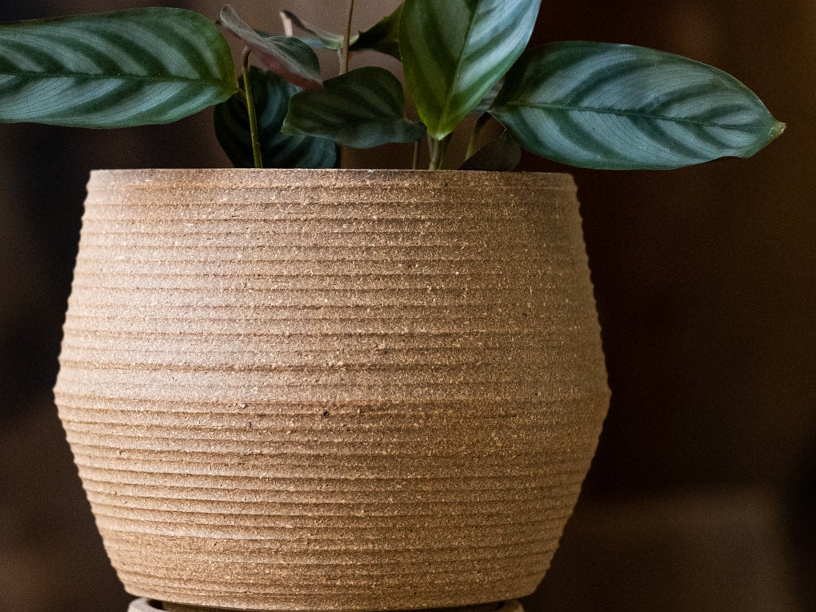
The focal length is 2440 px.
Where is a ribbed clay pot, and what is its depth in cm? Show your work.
Position in the image: (331, 381)
Opposite edges: (61, 381), (606, 392)
Apparent span = sqrt((606 - 61)**2 + (392 - 381)**2) = 545 px
Actual span ~ 15.2 cm
Depth = focal length * actual span / apparent span = 2440 * 15.2 / 545 = 68.1 cm
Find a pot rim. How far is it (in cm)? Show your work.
Position in the image: (315, 176)
Opposite edges: (92, 176), (570, 176)
Apparent span = 570 - 92 = 478 px
Actual span ~ 13.8 cm
Depth = focal length * actual span / apparent span = 2440 * 13.8 / 478 = 70.4 cm
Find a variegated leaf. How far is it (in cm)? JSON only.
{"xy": [79, 68], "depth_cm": 69.1}
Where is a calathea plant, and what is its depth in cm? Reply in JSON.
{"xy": [369, 102], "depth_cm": 70.1}
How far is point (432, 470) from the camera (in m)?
0.68
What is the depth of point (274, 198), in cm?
67.8
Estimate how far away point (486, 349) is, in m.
0.68
